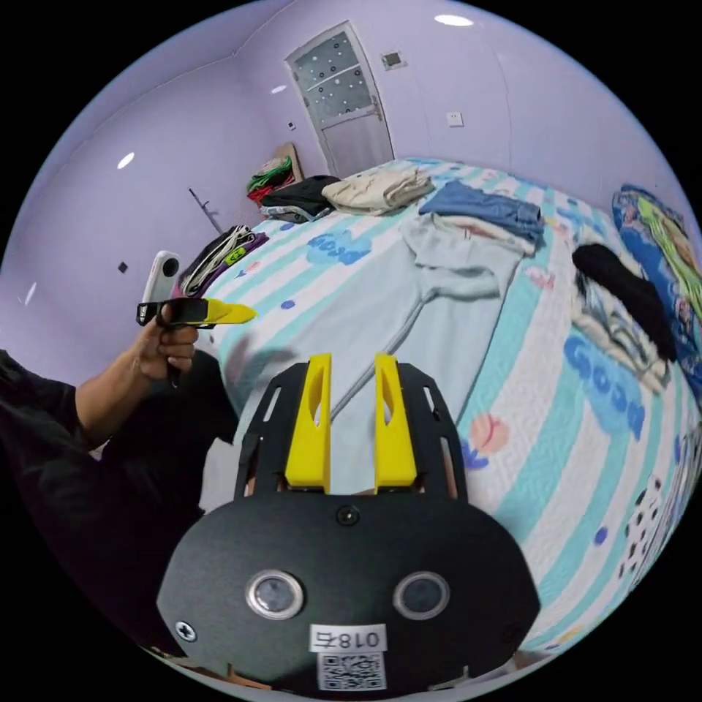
So how far away from us is the point at column 515, row 403 in this picture? -> roughly 225 mm
distance camera the point at column 386, row 541 -> roughly 39 mm
Can you tell how far the point at column 219, row 281 is from the camera? -> roughly 588 mm
How far off is the point at column 462, row 412 from whoever took this picture? -> roughly 243 mm
Please tell me the depth of the point at column 300, row 406 as seen from the camera. -> roughly 84 mm
Estimate, in the real 3D scene, the distance from the point at column 386, row 541 to the point at column 330, row 226. -> roughly 774 mm
At what distance from the camera does the point at column 532, row 404 appear? -> roughly 215 mm
Distance, the point at column 532, row 404 to the point at column 300, row 406? -> roughly 301 mm
